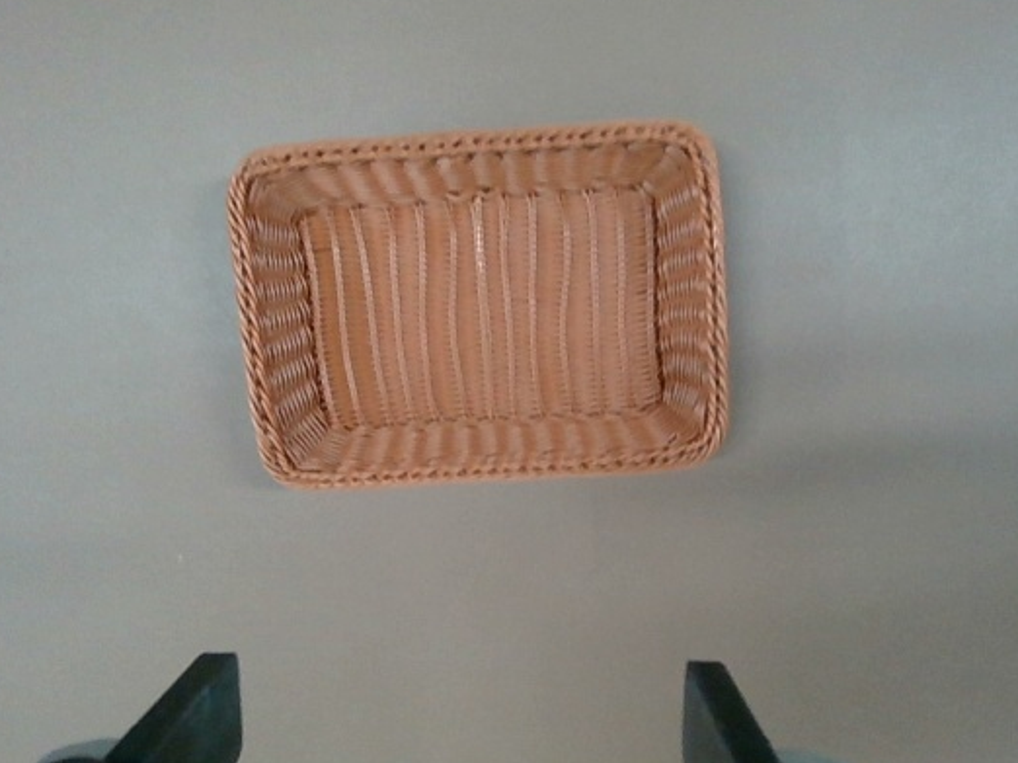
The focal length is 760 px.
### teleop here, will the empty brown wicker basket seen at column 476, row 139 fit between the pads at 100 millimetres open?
No

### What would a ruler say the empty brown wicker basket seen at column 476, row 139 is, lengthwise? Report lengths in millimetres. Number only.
346

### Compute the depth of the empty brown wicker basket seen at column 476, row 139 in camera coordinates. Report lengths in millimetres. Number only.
523

